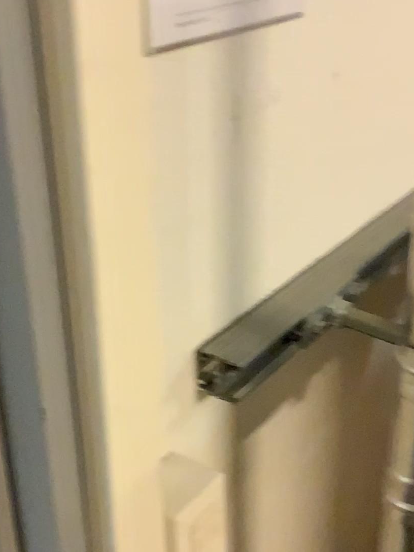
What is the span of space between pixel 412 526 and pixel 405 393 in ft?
0.44

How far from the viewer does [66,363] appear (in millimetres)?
519

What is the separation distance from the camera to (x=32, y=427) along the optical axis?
1.73 ft

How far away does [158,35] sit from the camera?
543 millimetres

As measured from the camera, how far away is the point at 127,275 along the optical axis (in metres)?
0.51

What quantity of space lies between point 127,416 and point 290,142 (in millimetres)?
353

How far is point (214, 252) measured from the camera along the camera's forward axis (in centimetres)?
71

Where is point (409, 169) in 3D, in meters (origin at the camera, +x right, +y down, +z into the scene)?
(0.24, -0.12, 0.96)

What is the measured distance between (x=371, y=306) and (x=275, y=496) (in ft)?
0.81

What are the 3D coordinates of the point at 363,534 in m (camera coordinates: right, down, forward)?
(0.25, 0.41, 1.28)

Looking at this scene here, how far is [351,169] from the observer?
0.90 meters

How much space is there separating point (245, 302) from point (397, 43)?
14.0 inches

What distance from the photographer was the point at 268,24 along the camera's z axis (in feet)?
2.14

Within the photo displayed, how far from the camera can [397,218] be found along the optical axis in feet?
3.04

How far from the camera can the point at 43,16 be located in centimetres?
42

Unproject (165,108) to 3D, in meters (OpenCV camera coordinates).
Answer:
(-0.03, -0.12, 0.58)
